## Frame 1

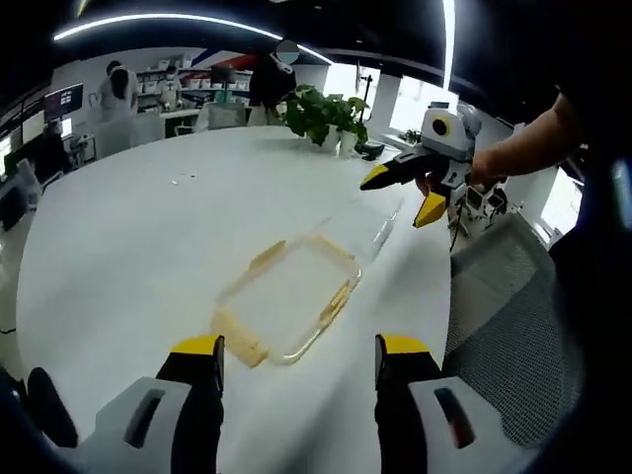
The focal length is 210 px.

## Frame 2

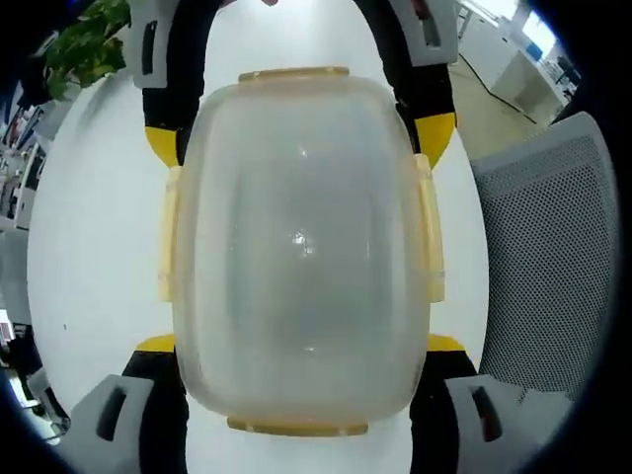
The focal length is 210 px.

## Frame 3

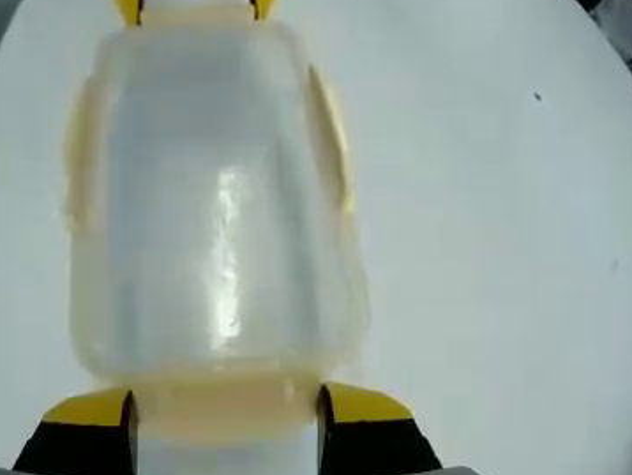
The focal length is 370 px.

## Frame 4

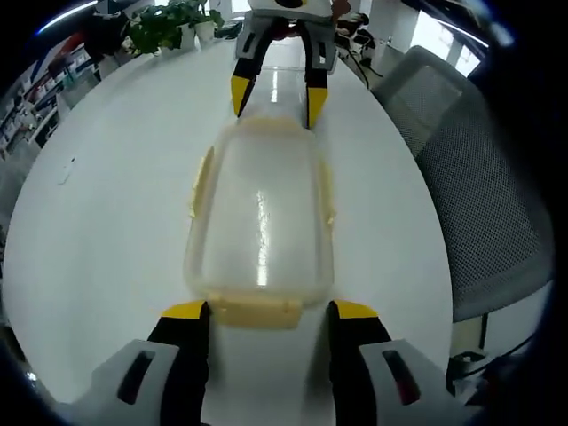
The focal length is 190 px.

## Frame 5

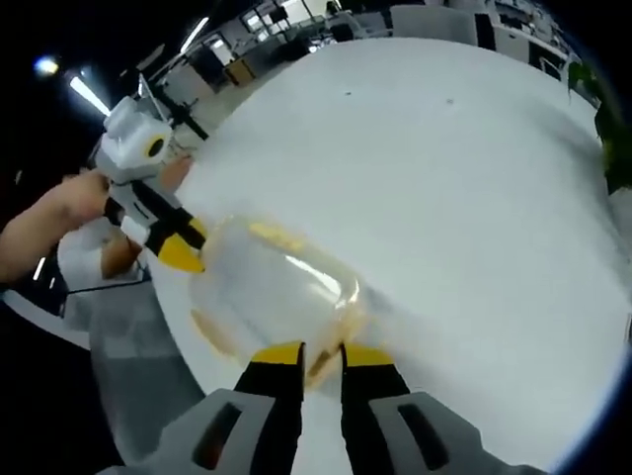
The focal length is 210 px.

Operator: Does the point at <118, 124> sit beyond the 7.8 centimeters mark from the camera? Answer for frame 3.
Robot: yes
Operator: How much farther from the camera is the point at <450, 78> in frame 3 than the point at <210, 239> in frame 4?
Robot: 19.6 centimeters
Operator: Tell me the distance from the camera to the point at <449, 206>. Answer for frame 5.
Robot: approximately 19.5 centimeters
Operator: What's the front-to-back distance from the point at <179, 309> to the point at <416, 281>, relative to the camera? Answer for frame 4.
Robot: approximately 4.8 centimeters
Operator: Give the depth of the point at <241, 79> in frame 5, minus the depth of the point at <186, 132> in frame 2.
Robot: 320.6 centimeters
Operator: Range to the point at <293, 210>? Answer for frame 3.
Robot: approximately 19.5 centimeters
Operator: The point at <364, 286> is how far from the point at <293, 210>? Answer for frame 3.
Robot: approximately 7.2 centimeters
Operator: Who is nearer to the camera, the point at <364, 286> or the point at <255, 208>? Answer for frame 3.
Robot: the point at <255, 208>
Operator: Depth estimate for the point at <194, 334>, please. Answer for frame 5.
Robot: approximately 26.8 centimeters
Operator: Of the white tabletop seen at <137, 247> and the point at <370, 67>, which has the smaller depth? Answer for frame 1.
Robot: the white tabletop seen at <137, 247>
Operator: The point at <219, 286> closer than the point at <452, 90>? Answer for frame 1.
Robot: yes
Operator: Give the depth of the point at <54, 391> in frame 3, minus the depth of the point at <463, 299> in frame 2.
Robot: 2.9 centimeters
